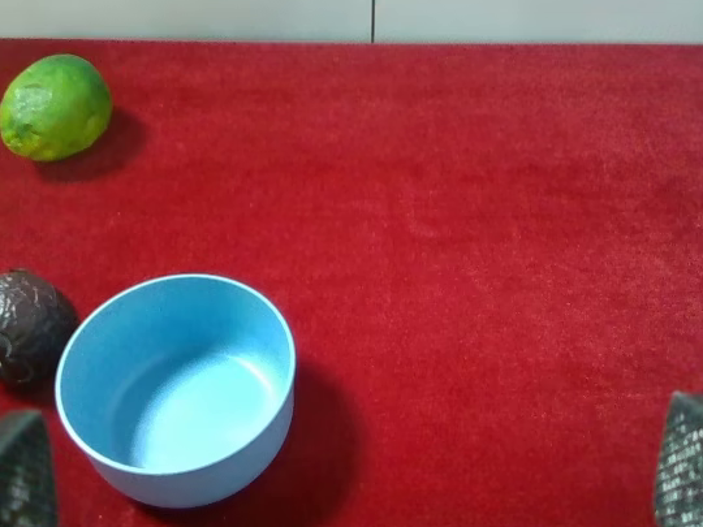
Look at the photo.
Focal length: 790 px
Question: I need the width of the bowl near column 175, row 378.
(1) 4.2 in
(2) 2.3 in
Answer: (1) 4.2 in

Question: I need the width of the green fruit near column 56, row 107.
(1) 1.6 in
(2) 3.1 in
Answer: (2) 3.1 in

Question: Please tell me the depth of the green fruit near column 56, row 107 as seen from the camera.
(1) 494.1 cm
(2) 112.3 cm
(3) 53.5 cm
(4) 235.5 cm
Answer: (3) 53.5 cm

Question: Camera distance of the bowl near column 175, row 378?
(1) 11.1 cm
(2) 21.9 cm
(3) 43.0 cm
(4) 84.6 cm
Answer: (3) 43.0 cm

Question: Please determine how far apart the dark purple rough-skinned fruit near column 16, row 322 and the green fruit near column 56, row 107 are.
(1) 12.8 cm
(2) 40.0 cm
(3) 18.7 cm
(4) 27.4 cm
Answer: (3) 18.7 cm

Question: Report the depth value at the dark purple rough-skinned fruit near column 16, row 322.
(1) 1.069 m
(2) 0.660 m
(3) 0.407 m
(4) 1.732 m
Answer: (3) 0.407 m

